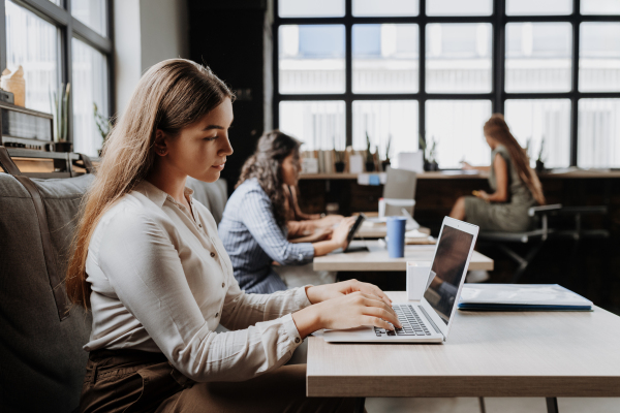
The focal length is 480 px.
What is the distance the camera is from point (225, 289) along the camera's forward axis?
1166 mm

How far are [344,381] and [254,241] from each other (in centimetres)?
156

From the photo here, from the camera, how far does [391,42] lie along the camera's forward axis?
17.3ft

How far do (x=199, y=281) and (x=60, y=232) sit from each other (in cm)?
57

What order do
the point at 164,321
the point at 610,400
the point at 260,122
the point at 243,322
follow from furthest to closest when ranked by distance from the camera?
the point at 260,122 > the point at 610,400 > the point at 243,322 > the point at 164,321

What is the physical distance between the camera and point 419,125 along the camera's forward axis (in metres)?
5.24

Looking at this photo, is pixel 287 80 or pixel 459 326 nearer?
pixel 459 326

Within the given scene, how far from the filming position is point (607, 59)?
16.9 ft

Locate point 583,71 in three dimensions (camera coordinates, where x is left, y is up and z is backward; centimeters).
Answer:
(-296, 146, -517)

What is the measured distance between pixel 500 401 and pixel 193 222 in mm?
1784

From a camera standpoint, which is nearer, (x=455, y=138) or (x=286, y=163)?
(x=286, y=163)

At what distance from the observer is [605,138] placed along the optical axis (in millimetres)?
5215

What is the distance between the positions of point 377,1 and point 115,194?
16.0 feet

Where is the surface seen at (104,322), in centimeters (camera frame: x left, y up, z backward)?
(43, -24, -99)

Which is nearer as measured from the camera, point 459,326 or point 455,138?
point 459,326

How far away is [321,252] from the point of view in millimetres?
2104

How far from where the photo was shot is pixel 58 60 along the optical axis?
2801 millimetres

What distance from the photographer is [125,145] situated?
1032 millimetres

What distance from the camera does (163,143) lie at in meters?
1.06

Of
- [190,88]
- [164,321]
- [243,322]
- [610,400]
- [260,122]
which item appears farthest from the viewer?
[260,122]

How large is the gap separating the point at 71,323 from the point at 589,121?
18.0 feet

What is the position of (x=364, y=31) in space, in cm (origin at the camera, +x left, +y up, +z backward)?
(-59, 192, -523)

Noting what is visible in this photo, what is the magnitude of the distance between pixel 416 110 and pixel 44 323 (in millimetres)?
4680
